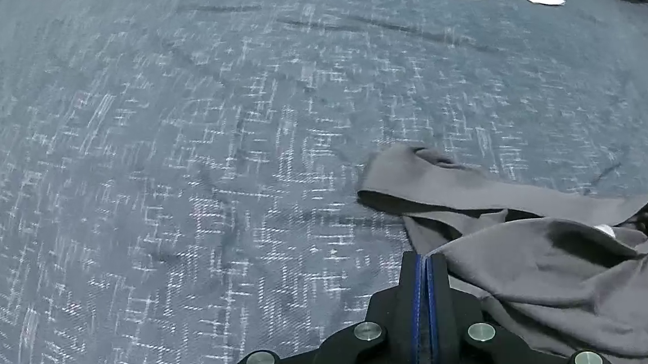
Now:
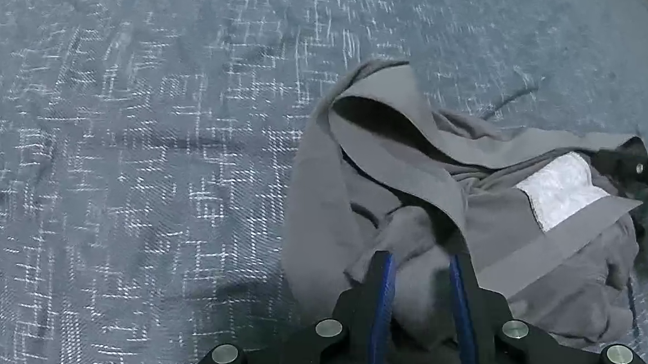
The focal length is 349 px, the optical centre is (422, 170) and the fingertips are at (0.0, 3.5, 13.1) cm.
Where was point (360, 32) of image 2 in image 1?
[488, 127]
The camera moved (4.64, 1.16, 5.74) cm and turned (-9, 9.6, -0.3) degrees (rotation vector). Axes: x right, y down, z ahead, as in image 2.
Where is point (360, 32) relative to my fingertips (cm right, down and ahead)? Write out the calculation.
In image 1: (488, 127)
Lens distortion: too large to triangulate
Estimated depth ≈ 20.7 cm
Right of the camera ≈ -4.0 cm
Down from the camera ≈ -8.7 cm
From the fingertips = (right, down, depth) - fingertips = (-4.0, -8.7, 20.7) - (0.0, 3.5, 13.1) = (-4.0, -12.2, 7.6) cm
Would closing now pinch that exact spot? no
